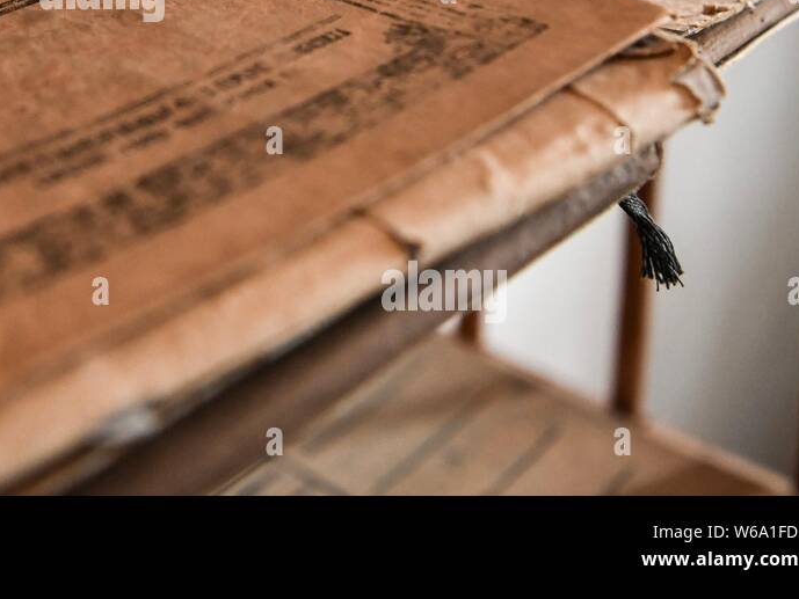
Quick check: width of the black cord tie located at [653, 245]?
0.008 m
In this picture, how far from the camera is the black cord tie located at [653, 245]?
0.574 m
